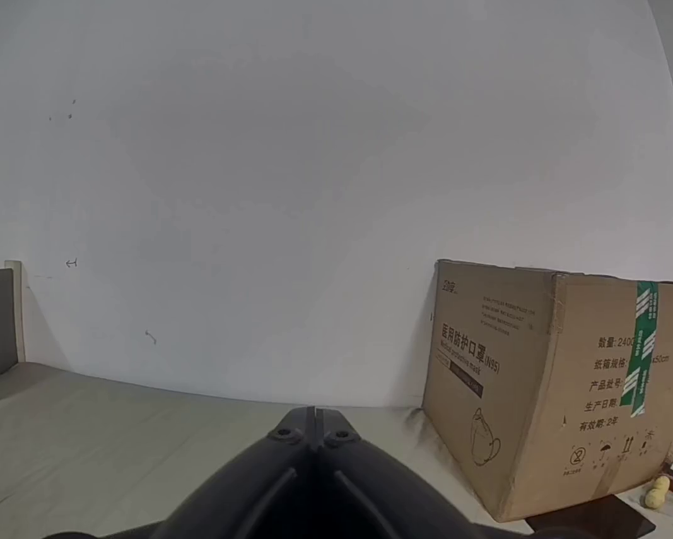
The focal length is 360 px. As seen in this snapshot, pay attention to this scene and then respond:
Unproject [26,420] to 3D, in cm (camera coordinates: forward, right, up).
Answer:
(64.6, -79.6, -40.2)

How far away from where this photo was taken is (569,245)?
117.8 cm

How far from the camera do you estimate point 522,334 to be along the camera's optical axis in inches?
24.32

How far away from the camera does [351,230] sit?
3.650 feet

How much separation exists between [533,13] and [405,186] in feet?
3.296

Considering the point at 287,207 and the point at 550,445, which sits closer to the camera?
the point at 550,445

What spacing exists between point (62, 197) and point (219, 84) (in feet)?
2.277

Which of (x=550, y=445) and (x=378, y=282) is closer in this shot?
(x=550, y=445)

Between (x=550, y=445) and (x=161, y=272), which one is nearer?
(x=550, y=445)

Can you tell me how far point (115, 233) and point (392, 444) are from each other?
1.079 m

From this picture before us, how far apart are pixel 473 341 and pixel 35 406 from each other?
120.6 centimetres

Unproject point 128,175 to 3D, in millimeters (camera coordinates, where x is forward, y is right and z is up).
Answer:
(1042, -694, 316)

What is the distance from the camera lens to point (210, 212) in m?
1.074

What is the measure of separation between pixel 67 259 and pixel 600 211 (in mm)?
2024

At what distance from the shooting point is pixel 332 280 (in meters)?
1.118

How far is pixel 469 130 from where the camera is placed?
3.677 ft

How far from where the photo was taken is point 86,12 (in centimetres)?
97.2

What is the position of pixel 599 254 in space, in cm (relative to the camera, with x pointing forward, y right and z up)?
(119.3, 105.1, 5.5)

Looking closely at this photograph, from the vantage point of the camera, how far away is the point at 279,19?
1049mm

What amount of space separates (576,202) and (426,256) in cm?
66.1

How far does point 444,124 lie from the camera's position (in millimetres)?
1113
